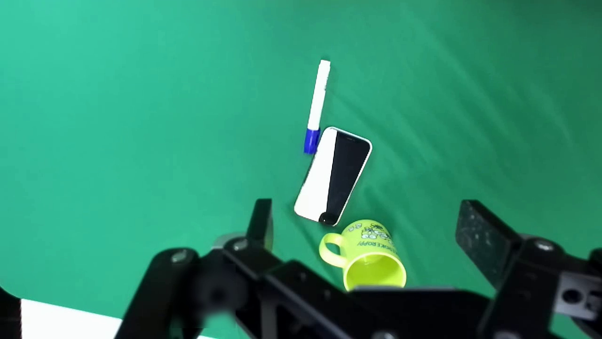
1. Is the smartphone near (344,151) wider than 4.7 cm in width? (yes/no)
Yes.
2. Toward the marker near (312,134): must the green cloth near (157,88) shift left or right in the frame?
Right.
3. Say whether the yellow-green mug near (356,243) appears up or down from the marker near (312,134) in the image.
Down.
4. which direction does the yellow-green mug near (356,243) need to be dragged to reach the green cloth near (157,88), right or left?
Left.
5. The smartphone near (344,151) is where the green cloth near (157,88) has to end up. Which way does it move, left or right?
Right.
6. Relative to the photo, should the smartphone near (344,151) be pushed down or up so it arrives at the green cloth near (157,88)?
Up.
